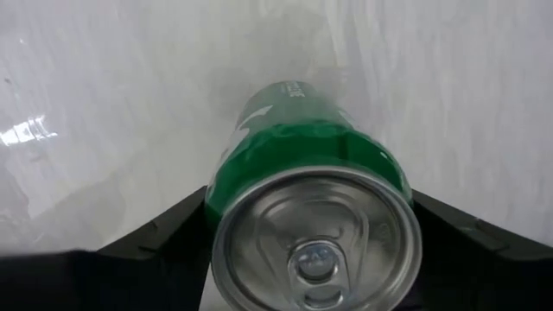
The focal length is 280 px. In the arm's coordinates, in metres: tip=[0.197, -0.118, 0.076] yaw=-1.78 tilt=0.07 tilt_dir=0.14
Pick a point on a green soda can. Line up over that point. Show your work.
Green soda can: at (312, 215)
Going straight down, the gripper lands at: (300, 202)
Error right in the image ~ 0.000 m
Error up in the image ~ 0.012 m (measured parallel to the ground, though from here the point appears below the landing spot)
Image right, in the arm's axes = (cos(yaw), sin(yaw)) = (cos(-1.78), sin(-1.78)) = (-0.208, -0.978)
Image up, in the arm's axes = (-sin(yaw), cos(yaw)) = (0.978, -0.208)
Move = error right * image right + error up * image up = 0.000 * (-0.208, -0.978) + 0.012 * (0.978, -0.208) = (0.012, -0.002) m
Target = tip + move = (0.197, -0.118) + (0.012, -0.002) = (0.209, -0.120) m
Length of the move = sqrt(0.012**2 + (-0.002)**2) = 0.012 m
Already lined up (within 0.02 m)? 0.012 < 0.02, so yes
